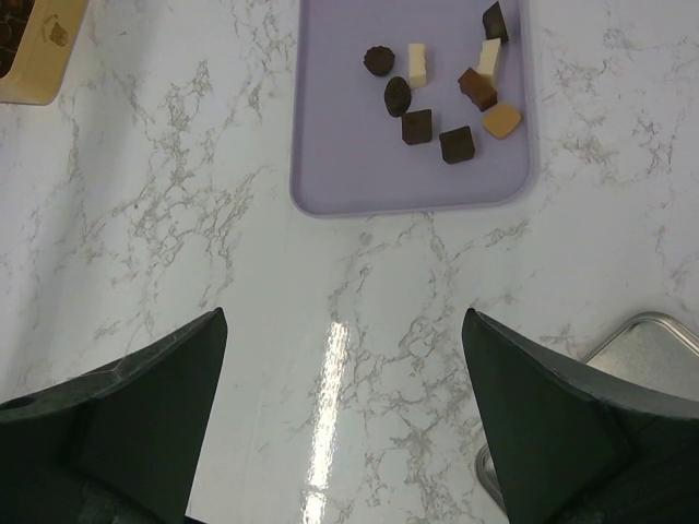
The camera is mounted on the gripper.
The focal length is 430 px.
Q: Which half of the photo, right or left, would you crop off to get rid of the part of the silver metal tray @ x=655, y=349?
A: right
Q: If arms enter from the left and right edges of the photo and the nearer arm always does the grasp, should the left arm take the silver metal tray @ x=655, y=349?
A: no
